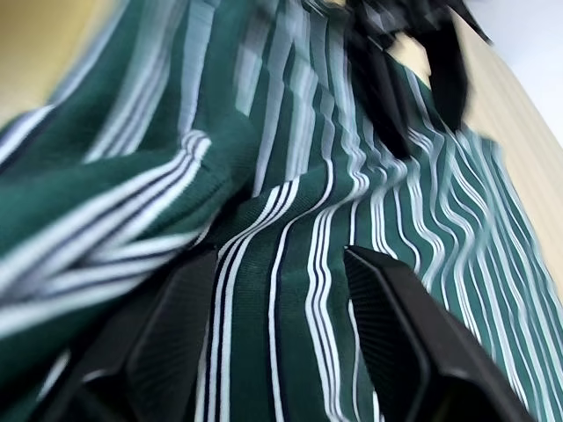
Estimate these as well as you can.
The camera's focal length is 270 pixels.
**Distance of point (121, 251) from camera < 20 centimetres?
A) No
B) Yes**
B

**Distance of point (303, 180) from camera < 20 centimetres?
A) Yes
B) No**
A

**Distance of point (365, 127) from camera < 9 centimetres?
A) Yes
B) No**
B

